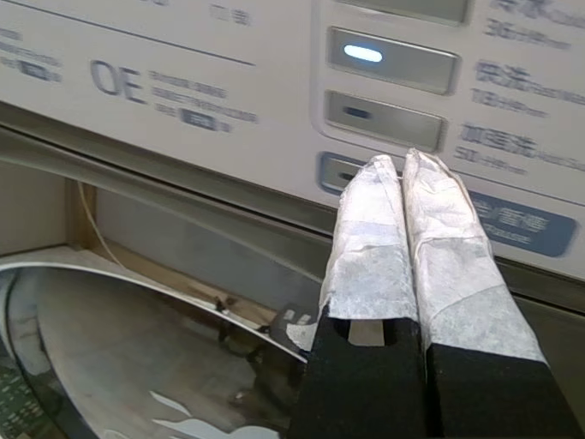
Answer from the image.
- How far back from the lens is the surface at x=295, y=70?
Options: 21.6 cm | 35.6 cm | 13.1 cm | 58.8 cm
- 13.1 cm
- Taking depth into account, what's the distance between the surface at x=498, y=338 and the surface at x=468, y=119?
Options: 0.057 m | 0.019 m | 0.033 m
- 0.057 m
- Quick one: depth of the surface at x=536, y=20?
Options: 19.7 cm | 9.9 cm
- 9.9 cm
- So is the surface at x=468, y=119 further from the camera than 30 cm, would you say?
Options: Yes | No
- No
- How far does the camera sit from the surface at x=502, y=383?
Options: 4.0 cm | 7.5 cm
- 7.5 cm
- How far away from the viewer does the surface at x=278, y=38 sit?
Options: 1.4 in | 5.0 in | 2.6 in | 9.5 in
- 5.0 in
